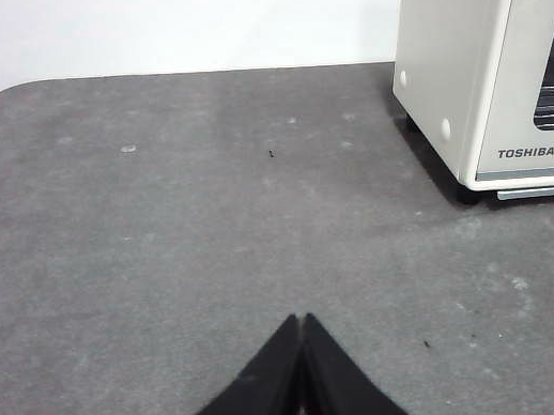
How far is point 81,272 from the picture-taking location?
0.340 metres

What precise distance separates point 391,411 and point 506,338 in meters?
0.228

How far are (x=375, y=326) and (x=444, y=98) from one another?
195mm

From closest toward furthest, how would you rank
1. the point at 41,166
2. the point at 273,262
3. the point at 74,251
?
the point at 273,262, the point at 74,251, the point at 41,166

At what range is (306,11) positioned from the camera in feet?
2.247

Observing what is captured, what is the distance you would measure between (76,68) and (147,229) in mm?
432

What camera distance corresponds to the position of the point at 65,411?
9.77 inches

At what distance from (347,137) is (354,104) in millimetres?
97

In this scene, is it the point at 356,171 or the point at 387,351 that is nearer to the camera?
the point at 387,351

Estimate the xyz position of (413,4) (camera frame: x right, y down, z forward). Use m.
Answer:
(0.123, -0.183, 0.435)

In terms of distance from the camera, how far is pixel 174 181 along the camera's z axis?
0.442 meters

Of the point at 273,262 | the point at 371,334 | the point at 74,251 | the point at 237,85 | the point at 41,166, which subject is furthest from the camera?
the point at 237,85

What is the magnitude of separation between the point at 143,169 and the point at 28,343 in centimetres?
21.0

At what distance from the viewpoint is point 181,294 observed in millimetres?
315

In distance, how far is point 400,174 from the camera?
0.432 meters

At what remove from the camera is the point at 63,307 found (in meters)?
0.311

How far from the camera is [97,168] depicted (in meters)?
0.470

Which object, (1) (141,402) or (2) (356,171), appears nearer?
(1) (141,402)

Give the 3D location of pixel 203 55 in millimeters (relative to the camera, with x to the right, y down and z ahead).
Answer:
(-105, -219, 708)

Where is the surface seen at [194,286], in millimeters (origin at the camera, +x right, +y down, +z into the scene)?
(-54, 52, 321)

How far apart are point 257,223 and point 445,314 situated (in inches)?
6.19

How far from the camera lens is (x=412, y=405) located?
0.778 feet

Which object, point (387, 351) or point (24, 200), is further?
point (24, 200)
